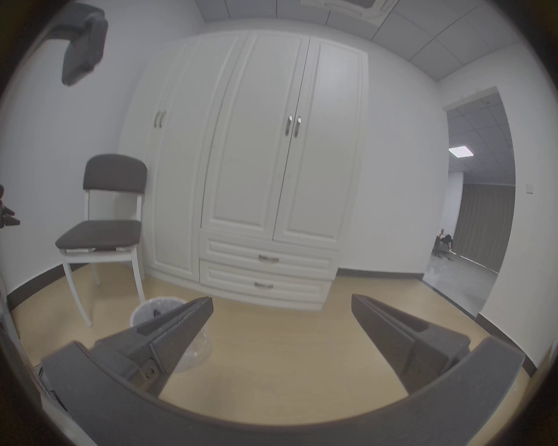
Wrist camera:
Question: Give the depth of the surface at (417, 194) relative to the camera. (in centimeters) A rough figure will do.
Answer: Close to 125cm.

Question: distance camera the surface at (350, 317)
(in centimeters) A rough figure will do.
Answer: The camera is 85cm from the surface at (350, 317).

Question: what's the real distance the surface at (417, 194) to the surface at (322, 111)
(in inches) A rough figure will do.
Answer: 56in or so.

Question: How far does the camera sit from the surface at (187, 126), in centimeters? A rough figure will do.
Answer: Somewhere near 66cm.

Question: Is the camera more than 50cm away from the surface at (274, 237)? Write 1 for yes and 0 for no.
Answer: 1

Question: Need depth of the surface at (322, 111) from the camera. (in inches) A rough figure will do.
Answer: Depth: 26in.

